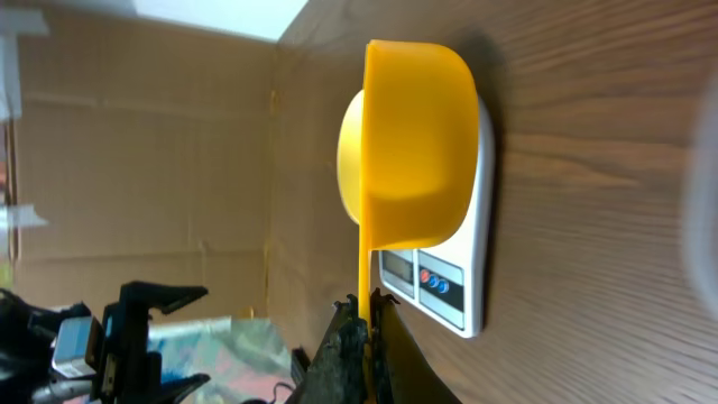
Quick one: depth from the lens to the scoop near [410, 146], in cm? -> About 9.6 centimetres
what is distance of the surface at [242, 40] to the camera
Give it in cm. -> About 101.7 centimetres
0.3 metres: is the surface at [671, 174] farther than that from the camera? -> No
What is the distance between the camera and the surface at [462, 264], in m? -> About 0.294 metres
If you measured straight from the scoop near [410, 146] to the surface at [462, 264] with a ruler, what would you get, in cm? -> About 22.1 centimetres
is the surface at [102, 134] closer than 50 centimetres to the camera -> No
